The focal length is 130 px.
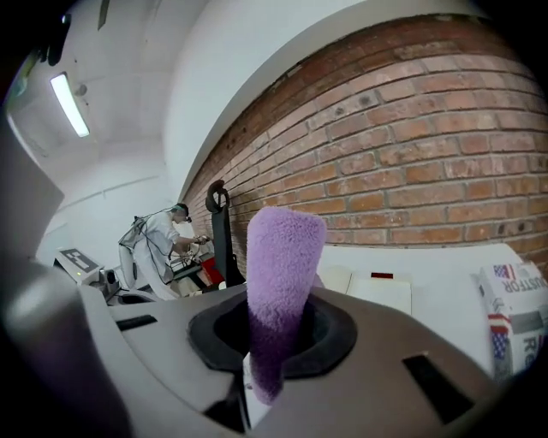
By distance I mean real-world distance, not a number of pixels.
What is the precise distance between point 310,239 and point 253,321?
0.058m

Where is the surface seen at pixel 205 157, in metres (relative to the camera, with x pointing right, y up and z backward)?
(-0.555, 0.473, -0.882)

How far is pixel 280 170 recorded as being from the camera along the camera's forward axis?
539 millimetres

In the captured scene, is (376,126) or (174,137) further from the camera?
(174,137)

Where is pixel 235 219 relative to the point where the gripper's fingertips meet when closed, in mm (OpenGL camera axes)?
(-298, 44, -846)

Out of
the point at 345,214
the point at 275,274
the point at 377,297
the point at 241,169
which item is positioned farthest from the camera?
the point at 241,169

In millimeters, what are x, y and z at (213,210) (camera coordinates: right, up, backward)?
(-371, 49, -722)

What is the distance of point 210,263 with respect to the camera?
1.449m

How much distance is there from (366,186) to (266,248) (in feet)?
1.338

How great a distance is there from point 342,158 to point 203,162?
42.50 inches

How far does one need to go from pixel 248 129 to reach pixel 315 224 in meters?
0.707

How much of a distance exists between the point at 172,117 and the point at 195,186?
909 millimetres

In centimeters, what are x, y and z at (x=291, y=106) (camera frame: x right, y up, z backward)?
(5.9, 42.7, -40.0)

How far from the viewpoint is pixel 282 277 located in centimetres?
6.1

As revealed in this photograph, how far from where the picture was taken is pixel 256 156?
607 mm

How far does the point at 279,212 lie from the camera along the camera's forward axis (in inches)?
2.67

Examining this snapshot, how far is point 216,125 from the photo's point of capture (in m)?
0.544

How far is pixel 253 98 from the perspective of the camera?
1.442 ft

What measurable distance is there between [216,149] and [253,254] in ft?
3.414

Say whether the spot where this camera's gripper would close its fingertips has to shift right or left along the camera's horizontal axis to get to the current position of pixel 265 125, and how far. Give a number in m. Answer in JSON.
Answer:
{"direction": "left", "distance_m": 0.043}

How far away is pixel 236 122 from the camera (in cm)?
61.7

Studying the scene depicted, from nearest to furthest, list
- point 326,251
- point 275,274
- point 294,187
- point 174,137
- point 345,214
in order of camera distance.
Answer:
point 275,274 → point 345,214 → point 326,251 → point 294,187 → point 174,137

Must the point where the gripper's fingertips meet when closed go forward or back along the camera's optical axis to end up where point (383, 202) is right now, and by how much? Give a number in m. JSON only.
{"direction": "forward", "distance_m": 0.212}

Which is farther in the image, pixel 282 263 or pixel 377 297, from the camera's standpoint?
pixel 377 297

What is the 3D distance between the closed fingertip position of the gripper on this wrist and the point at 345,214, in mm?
396

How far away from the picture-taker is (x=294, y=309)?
62 millimetres

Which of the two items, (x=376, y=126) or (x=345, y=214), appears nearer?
(x=376, y=126)
